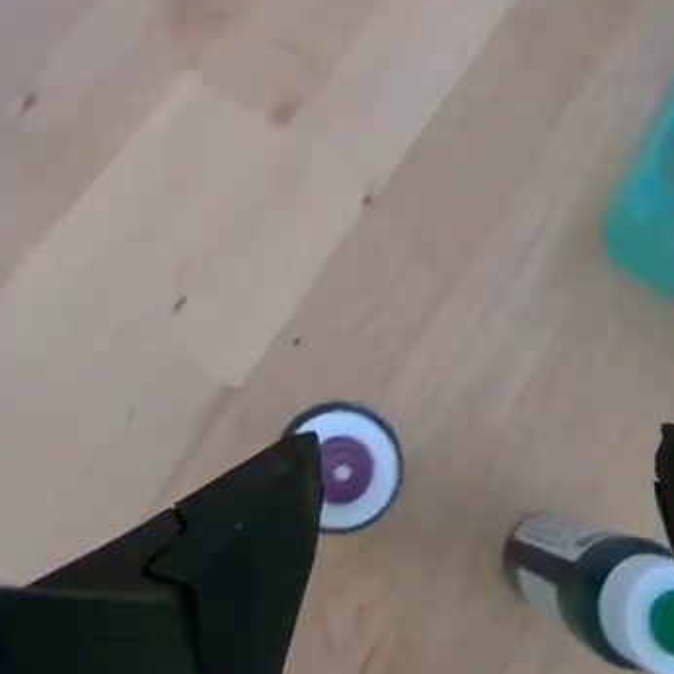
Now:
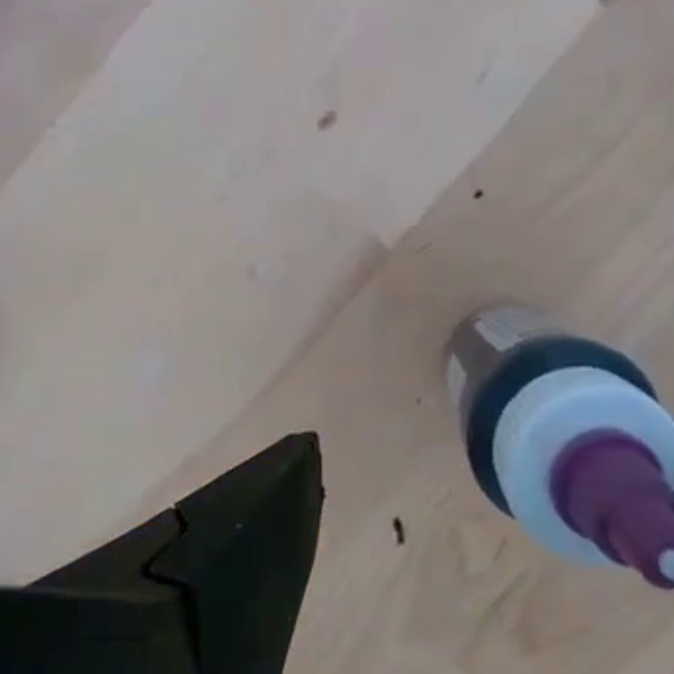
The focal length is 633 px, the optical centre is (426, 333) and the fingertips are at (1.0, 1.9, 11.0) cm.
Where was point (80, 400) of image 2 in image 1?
out of view
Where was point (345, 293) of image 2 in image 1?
[206, 424]
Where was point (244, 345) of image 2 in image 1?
[127, 477]
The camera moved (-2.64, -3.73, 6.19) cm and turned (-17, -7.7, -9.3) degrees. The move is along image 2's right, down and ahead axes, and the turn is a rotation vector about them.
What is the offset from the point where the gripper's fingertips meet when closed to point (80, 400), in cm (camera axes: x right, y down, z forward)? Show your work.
Same point in image 1: out of view, so can't triangulate
Depth ≈ 18.3 cm
Right of the camera = (x − centre x) × depth / focal length = (80 − 426) × 18.3 / 633 = -10.0 cm
Down from the camera = (y − centre y) × depth / focal length = (400 − 333) × 18.3 / 633 = 1.9 cm
Offset = (right, down, depth) − fingertips = (-10.0, 1.9, 18.3) − (1.0, 1.9, 11.0) = (-11.0, 0.0, 7.3) cm
Is that point where the fingertips would close? no
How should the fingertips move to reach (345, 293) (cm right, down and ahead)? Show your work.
Same point in image 1: (206, 424)
Lens distortion: small
Corrected for the turn = (206, 424) rotated by (17, 7.7, 9.3) degrees = (300, 206)
Disparity in y = 206 − 293 = -87 px
Pixels from centre = 206 − 333 = -127 px
Depth = (focal length × move down − pixels from centre × move ahead) / disparity = (633 × (-3.73) − (-127) × 6.19) / (-87) = (-2361.09 − (-786.13)) / (-87) = -1574.96 / (-87) = 18.1 cm
Right of the camera = (x − centre x) × depth / focal length = (345 − 426) × 18.1 / 633 = -2.3 cm
Down from the camera = (y − centre y) × depth / focal length = (293 − 333) × 18.1 / 633 = -1.1 cm
Offset = (right, down, depth) − fingertips = (-2.3, -1.1, 18.1) − (1.0, 1.9, 11.0) = (-3.3, -3.0, 7.1) cm
Is that point where the fingertips would close? no
